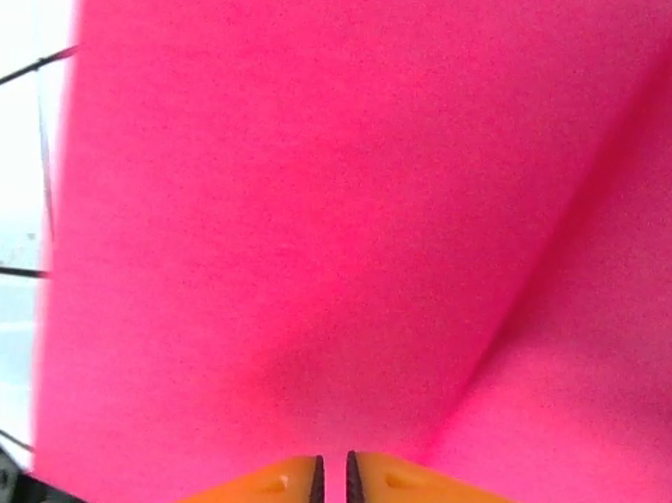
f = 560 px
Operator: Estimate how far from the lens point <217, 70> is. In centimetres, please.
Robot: About 7.9 cm.
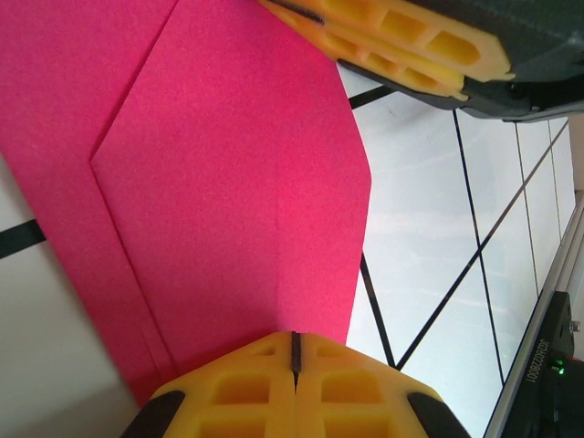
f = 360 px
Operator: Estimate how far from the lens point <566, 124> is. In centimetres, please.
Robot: About 38.0 cm.
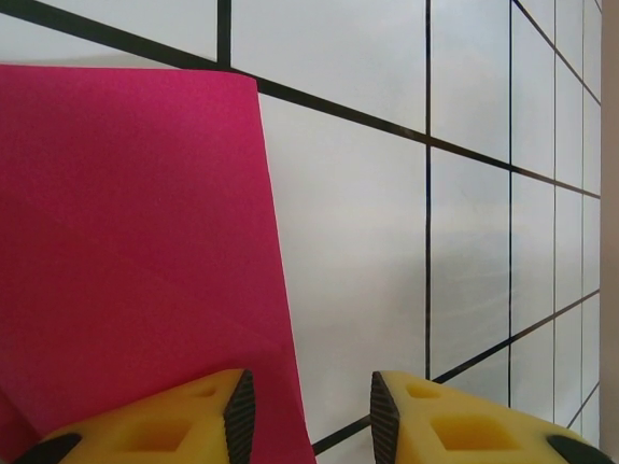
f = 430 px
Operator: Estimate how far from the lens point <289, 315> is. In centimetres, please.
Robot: About 11.0 cm.
